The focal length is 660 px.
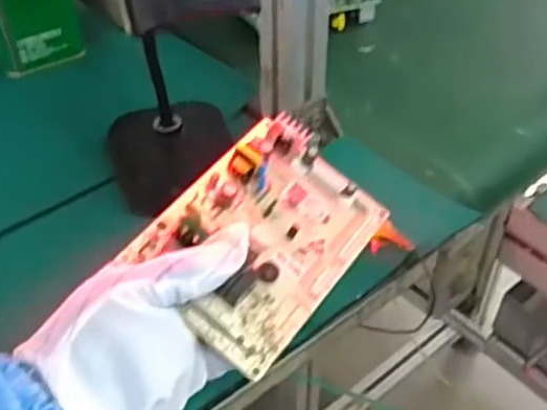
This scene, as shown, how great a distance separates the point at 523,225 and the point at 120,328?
301 millimetres

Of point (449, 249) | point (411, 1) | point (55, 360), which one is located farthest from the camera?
point (411, 1)

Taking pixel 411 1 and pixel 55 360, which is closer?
pixel 55 360

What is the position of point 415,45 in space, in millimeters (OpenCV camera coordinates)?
(145, -163, 677)

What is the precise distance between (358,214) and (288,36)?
18.5cm

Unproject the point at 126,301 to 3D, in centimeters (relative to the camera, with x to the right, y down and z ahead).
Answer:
(-7.0, 4.6, 31.0)

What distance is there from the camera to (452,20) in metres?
0.709

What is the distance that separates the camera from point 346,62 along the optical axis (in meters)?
0.664

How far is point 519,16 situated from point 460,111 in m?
0.186

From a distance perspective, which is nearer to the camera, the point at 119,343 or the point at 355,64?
the point at 119,343

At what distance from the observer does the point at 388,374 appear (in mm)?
1137

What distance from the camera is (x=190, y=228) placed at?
1.156ft

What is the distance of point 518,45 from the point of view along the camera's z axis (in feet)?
2.186

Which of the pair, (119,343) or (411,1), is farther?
(411,1)

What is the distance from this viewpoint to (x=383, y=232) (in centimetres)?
46.5

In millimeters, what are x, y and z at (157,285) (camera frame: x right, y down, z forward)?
(-56, 39, 317)

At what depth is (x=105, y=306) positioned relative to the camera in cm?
30.6

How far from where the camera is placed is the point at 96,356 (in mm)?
301

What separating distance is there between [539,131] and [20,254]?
45.7 centimetres

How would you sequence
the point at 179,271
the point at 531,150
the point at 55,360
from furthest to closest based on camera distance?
the point at 531,150 → the point at 179,271 → the point at 55,360

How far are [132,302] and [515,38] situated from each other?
526 millimetres

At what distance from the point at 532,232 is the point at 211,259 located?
0.252 m

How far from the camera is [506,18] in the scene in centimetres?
70.6
